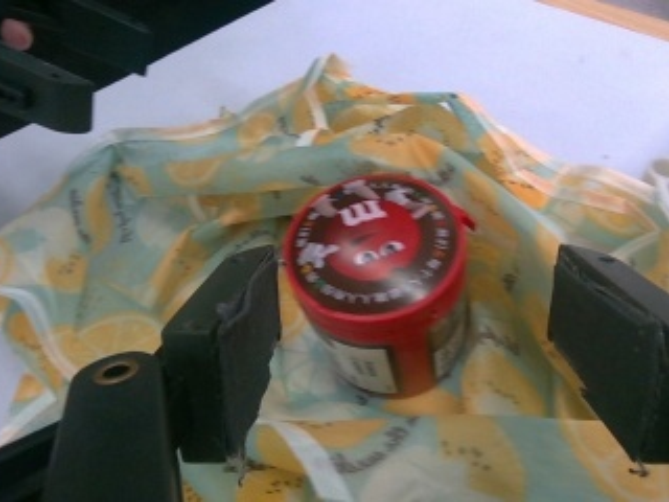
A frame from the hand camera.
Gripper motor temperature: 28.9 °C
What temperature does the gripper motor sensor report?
The gripper motor temperature is 28.9 °C.

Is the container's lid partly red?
Yes, it is.

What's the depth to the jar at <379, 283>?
14.5 cm

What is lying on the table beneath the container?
A crumpled light green cloth or sheet with a yellow citrus fruit pattern lies under it.

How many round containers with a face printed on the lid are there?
There is one.

